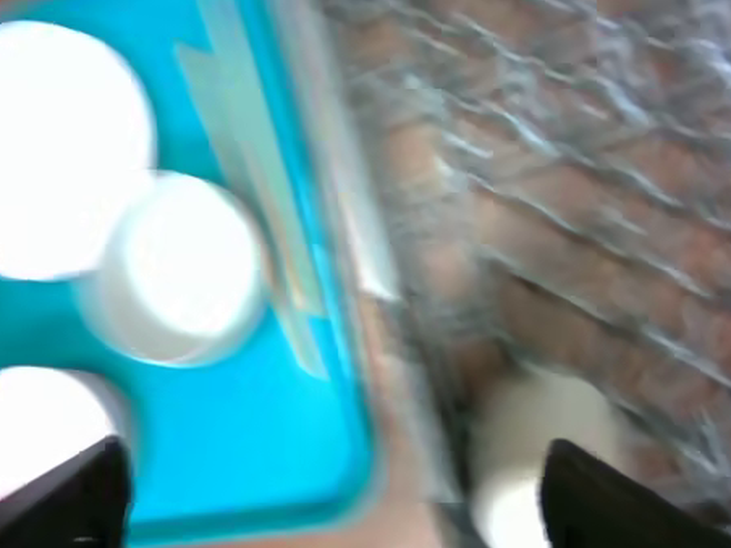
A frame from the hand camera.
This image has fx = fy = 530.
Q1. How far off is the spot at pixel column 300, row 89 from whoever took this picture?
A. 196 mm
B. 337 mm
A1. B

Q2. Am I right that the dish rack at column 662, row 178 is closer to the camera than the spot at pixel column 390, row 396, or not?
A. No
B. Yes
A2. B

Q3. The spot at pixel column 267, row 261 is how far from the camera?
A. 1233 mm
B. 809 mm
C. 348 mm
D. 530 mm
A3. C

Q4. Depth to the spot at pixel column 565, row 31, please.
A. 159 mm
B. 299 mm
A4. B

Q5. What is the depth value of the spot at pixel column 545, row 125?
A. 301 mm
B. 168 mm
C. 52 mm
D. 94 mm
A5. A

Q6. Estimate how far from the lens the spot at pixel column 639, row 387 is.
A. 302 mm
B. 157 mm
C. 82 mm
A6. A

Q7. Camera-to-spot at pixel column 463, row 417 range?
A. 162 mm
B. 41 mm
C. 81 mm
D. 322 mm
A7. D

